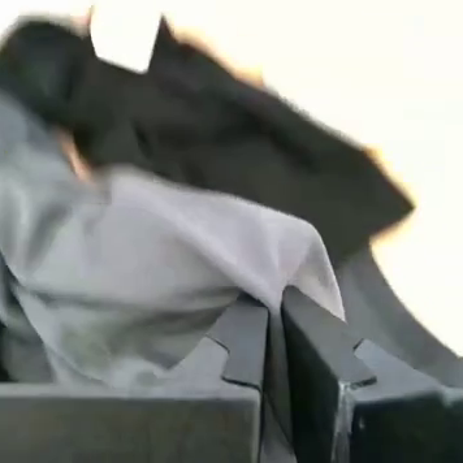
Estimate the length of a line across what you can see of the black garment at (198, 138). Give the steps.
Real span ≈ 27.6 cm
Opposite edges: (21, 25), (364, 244)
Span in pixels = √((364 − 21)² + (244 − 25)²) = 407 px
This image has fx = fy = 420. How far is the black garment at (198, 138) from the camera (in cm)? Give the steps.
Distance = focal length × real span / span in pixels = 420 × 27.6 / 407 = 28.5 cm
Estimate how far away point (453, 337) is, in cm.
24.6
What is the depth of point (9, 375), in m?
0.176
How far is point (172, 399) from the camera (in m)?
0.035
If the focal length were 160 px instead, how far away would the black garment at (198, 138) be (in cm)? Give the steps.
Distance = focal length × real span / span in pixels = 160 × 27.6 / 407 = 10.9 cm
